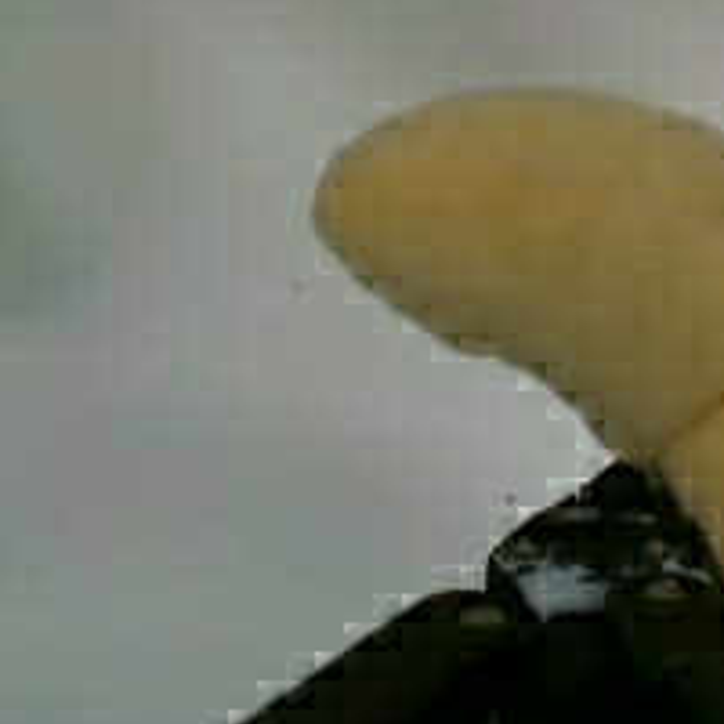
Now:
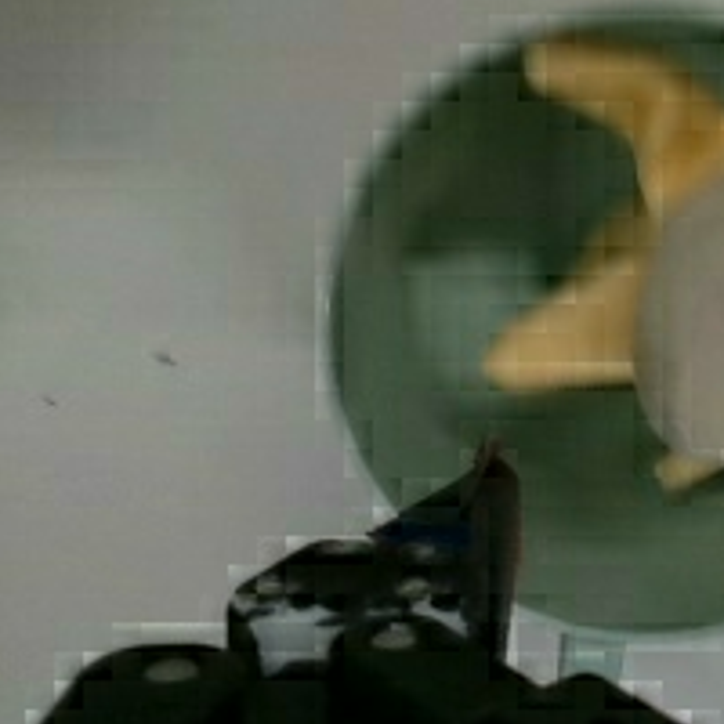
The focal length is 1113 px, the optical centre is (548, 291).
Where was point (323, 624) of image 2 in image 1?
on the gripper
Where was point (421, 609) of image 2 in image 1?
on the gripper
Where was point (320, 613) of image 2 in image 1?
on the gripper
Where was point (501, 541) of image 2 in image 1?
on the gripper
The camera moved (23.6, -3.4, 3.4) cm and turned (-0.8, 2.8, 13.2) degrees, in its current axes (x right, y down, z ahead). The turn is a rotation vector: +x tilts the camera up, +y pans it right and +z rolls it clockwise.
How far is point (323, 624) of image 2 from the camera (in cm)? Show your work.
Match in image 1: it moves with the camera, so can't triangulate
Depth ≈ 10.4 cm
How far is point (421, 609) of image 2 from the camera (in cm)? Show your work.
Match in image 1: it moves with the camera, so can't triangulate
Depth ≈ 10.8 cm
